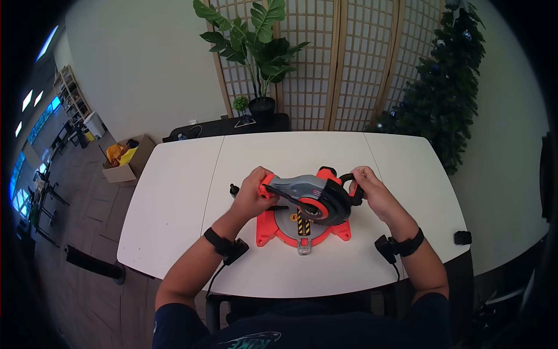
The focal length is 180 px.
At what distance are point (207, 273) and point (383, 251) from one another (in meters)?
0.376

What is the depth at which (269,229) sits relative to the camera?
17.58 inches

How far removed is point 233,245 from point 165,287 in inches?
7.18

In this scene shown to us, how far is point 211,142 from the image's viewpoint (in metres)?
0.702

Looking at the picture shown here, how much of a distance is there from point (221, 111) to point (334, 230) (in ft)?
4.503

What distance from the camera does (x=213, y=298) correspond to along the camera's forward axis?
41.8cm

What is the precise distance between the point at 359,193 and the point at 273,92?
108.1 cm

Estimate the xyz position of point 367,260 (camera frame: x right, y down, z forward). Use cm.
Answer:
(22.8, 22.4, 40.5)

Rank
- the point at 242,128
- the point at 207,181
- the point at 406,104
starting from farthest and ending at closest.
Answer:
the point at 242,128, the point at 406,104, the point at 207,181

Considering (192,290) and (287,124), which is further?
(287,124)

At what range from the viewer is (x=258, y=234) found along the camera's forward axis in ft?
1.463

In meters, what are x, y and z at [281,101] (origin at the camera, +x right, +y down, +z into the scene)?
(-0.012, -0.551, 1.225)

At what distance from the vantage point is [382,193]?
0.294 meters

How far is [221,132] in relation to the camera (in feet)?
3.843

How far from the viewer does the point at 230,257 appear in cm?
36.8

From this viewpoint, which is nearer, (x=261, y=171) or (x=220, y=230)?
(x=220, y=230)

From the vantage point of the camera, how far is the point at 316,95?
1189mm

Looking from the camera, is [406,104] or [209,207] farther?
[406,104]

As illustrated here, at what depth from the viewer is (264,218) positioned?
46.4cm

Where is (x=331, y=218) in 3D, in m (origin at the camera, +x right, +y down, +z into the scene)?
(0.093, 0.079, 0.326)

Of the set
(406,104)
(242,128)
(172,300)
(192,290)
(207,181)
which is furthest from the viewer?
(242,128)

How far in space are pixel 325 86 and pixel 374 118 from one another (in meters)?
0.510

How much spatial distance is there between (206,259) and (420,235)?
42.8 centimetres
